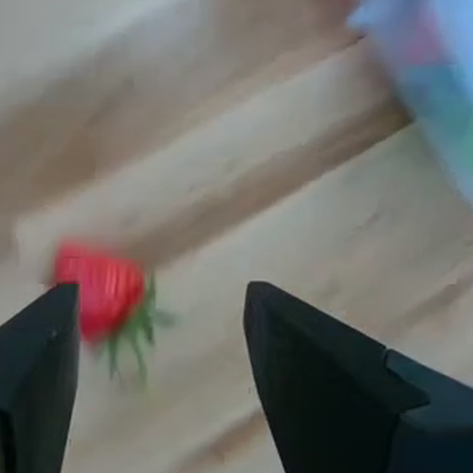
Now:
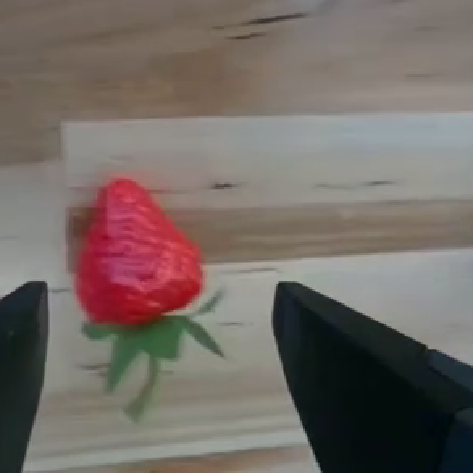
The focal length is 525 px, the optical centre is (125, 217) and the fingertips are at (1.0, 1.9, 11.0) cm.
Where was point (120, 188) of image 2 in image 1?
[67, 252]
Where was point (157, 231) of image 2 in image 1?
[97, 265]
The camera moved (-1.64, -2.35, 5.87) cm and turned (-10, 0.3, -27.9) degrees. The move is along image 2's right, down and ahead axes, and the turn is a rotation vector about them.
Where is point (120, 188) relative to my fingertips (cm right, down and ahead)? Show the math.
In image 1: (67, 252)
Lens distortion: small
Without the rotation = (67, 252) rotated by (10, -0.3, 27.9) degrees = (76, 131)
Shift in y = 131 - 188 = -57 px
Pixels from centre = 131 - 217 = -86 px
Depth = (focal length · move down - pixels from centre · move ahead) / shift = (525 · (-2.35) - (-86) · 5.87) / (-57) = (-1233.75 - (-504.82)) / (-57) = -728.93 / (-57) = 12.8 cm
Right of the camera = (x - centre x) · depth / focal length = (120 - 125) · 12.8 / 525 = -0.1 cm
Down from the camera = (y - centre y) · depth / focal length = (188 - 217) · 12.8 / 525 = -0.7 cm
From the fingertips = (right, down, depth) - fingertips = (-0.1, -0.7, 12.8) - (1.0, 1.9, 11.0) = (-1.1, -2.6, 1.8) cm
Between the fingers? no
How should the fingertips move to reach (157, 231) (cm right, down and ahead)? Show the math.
In image 1: (97, 265)
Lens distortion: small
Without the rotation = (97, 265) rotated by (10, -0.3, 27.9) degrees = (97, 157)
Shift in y = 157 - 231 = -74 px
Pixels from centre = 157 - 217 = -60 px
Depth = (focal length · move down - pixels from centre · move ahead) / shift = (525 · (-2.35) - (-60) · 5.87) / (-74) = (-1233.75 - (-352.2)) / (-74) = -881.55 / (-74) = 11.9 cm
Right of the camera = (x - centre x) · depth / focal length = (157 - 125) · 11.9 / 525 = 0.7 cm
Down from the camera = (y - centre y) · depth / focal length = (231 - 217) · 11.9 / 525 = 0.3 cm
From the fingertips = (right, down, depth) - fingertips = (0.7, 0.3, 11.9) - (1.0, 1.9, 11.0) = (-0.3, -1.6, 0.9) cm
Between the fingers? maybe
